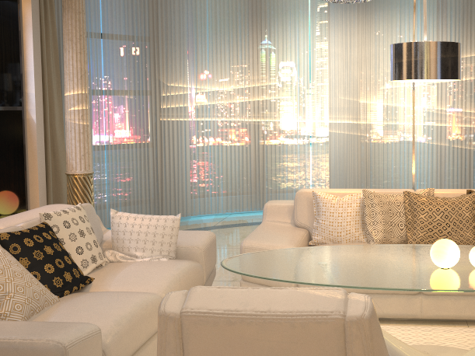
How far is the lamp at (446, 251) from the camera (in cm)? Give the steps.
Endpoints: (429, 253), (460, 253)
Real span ≈ 15.0 cm
Apparent span = 460 − 429 = 31 px
Focal length ≈ 690 px
Distance from the camera = focal length × real span / apparent span = 690 × 15.0 / 31 = 333.9 cm
